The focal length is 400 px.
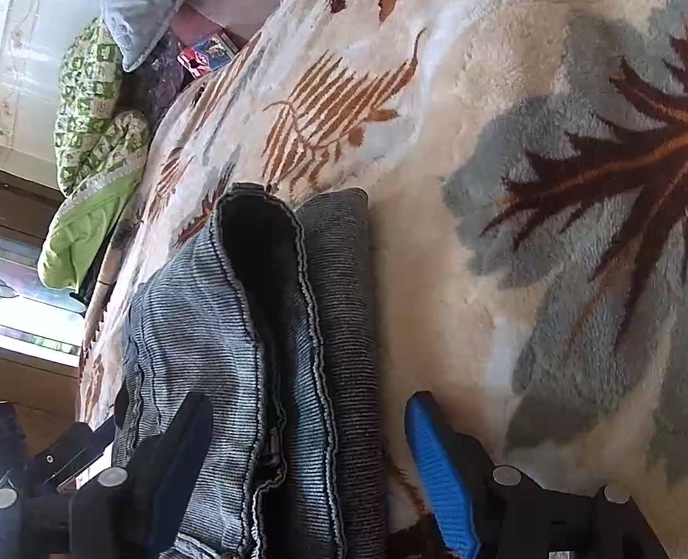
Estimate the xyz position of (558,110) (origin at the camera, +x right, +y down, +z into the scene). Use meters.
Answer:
(0.067, -0.052, 0.102)

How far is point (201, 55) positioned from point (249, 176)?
44.0cm

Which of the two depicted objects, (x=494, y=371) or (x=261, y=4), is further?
(x=261, y=4)

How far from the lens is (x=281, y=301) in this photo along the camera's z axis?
0.478 feet

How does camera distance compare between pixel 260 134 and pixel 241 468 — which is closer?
pixel 241 468

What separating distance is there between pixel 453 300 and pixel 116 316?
0.612 metres

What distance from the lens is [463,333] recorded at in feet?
0.384

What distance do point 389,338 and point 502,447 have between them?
0.058m

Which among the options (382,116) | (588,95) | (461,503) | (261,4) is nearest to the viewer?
(461,503)

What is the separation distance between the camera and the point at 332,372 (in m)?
0.130

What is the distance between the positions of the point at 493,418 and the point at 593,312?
40 millimetres

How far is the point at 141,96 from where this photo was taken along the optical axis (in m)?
0.681

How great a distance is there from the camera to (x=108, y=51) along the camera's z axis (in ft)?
1.829

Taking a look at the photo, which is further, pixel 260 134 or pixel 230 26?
pixel 230 26

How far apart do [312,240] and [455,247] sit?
0.058 m

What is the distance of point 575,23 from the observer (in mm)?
104

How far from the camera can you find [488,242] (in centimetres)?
11.4

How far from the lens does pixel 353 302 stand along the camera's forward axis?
0.142m

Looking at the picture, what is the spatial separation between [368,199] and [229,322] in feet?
0.274

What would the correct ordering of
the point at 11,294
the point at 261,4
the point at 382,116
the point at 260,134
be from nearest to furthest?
the point at 382,116
the point at 260,134
the point at 261,4
the point at 11,294

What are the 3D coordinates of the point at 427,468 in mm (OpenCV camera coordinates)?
(23, 50, 96)

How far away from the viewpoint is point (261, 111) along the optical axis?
339 millimetres

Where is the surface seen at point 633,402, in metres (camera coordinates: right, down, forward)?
(0.071, 0.029, 0.074)
